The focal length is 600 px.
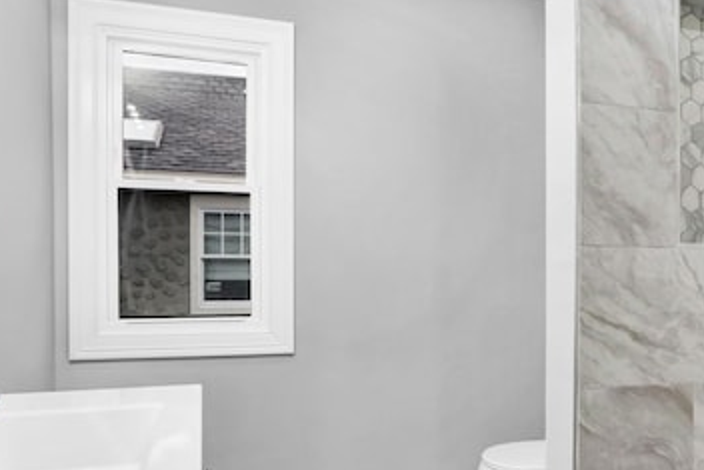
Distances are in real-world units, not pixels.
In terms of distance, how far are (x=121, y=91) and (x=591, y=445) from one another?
2154 mm

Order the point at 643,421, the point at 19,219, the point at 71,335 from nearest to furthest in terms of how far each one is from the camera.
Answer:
1. the point at 643,421
2. the point at 19,219
3. the point at 71,335

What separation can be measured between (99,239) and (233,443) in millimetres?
950

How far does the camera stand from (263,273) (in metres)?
2.52

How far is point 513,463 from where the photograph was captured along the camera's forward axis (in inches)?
82.9

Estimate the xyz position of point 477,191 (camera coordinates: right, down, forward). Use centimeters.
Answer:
(58, -20, 272)

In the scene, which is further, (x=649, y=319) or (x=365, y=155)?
(x=365, y=155)

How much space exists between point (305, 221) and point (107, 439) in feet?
4.37

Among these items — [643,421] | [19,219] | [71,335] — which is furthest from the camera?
[71,335]

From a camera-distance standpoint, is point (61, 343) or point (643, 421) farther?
point (61, 343)

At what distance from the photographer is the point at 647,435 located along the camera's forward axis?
1.27m

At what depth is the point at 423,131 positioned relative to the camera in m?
2.67

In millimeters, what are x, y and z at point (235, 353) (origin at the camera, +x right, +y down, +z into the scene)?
(-458, 479, 2456)

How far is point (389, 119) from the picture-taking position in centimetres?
264

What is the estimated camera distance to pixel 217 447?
7.93 feet

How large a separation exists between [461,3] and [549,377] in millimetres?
1981

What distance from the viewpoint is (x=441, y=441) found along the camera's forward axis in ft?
8.51

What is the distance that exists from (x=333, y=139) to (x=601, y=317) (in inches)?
62.4

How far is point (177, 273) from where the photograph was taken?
255 cm

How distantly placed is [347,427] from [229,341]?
24.0 inches

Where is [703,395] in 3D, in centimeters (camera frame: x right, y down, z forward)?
(83, 38, 130)

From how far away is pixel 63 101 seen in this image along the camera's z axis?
243 cm
